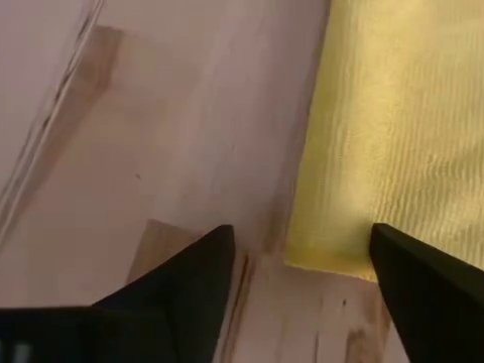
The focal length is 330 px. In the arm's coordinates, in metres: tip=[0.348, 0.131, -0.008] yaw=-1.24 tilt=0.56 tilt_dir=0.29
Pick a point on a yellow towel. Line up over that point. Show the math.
Yellow towel: at (447, 155)
Spot straight below the gripper: (305, 239)
Error right in the image: about 0.051 m
Error up in the image: about 0.029 m
Image right, in the arm's axes = (cos(yaw), sin(yaw)) = (cos(-1.24), sin(-1.24)) = (0.325, -0.946)
Image up, in the arm's axes = (-sin(yaw), cos(yaw)) = (0.946, 0.325)
Move = error right * image right + error up * image up = 0.051 * (0.325, -0.946) + 0.029 * (0.946, 0.325) = (0.044, -0.039) m
Goal = tip + move = (0.348, 0.131) + (0.044, -0.039) = (0.392, 0.092) m
Distance to move = sqrt(0.044^2 + (-0.039)^2) = 0.059 m
Lined up before moving (within 0.02 m)? 0.059 >= 0.02, so no
